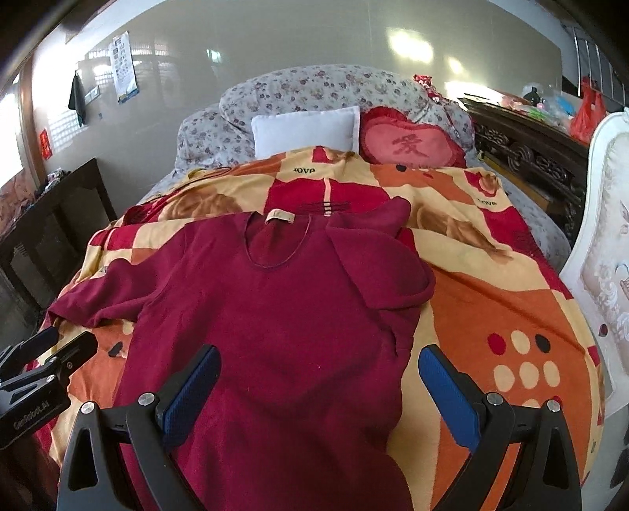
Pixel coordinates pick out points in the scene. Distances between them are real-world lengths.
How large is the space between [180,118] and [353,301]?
1434 mm

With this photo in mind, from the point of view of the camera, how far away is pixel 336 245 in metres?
0.286

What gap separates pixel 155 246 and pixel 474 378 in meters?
0.530

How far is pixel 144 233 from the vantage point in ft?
1.271

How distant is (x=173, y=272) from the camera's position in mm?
333

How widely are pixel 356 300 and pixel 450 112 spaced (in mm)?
1036

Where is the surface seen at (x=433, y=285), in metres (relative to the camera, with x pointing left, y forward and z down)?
(-0.127, 0.241, 0.007)

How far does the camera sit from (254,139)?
0.796 m

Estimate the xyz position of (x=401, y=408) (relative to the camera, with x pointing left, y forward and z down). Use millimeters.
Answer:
(-79, 190, 119)

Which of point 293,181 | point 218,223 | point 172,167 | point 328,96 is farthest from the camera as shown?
point 172,167

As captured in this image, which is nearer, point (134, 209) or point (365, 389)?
point (365, 389)

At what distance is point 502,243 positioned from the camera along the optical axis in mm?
399

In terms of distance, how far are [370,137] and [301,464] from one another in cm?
94.0

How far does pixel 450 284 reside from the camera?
30.2 cm

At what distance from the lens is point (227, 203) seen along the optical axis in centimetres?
47.7

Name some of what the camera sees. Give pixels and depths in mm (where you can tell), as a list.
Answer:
- white padded chair (605, 243)
- dark red long-sleeved sweater (274, 314): 278 mm

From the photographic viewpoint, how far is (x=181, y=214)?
0.455 meters

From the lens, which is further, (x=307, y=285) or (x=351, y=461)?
(x=307, y=285)
